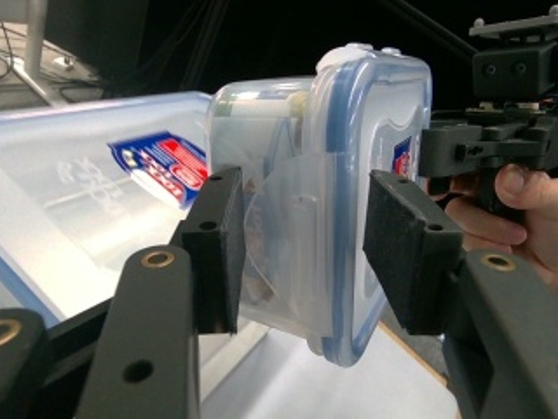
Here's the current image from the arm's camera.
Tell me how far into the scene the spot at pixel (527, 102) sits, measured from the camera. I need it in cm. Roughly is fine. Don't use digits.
Twenty-two centimetres.
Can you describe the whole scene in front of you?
A clear plastic container with a blue-edged lid is held up between the dark jaws of my gripper. Behind it on the left is a larger clear container with a blue and red label, resting over a white surface. On the right, a person's hand is holding a black mechanical device.
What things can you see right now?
Two clear plastic containers, black gripper jaws, a black mechanical device, a hand, a white surface
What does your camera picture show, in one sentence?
My gripper's black jaws are on either side of a clear plastic container with a blue-edged lid, with a larger clear container behind it and a person's hand on the right.
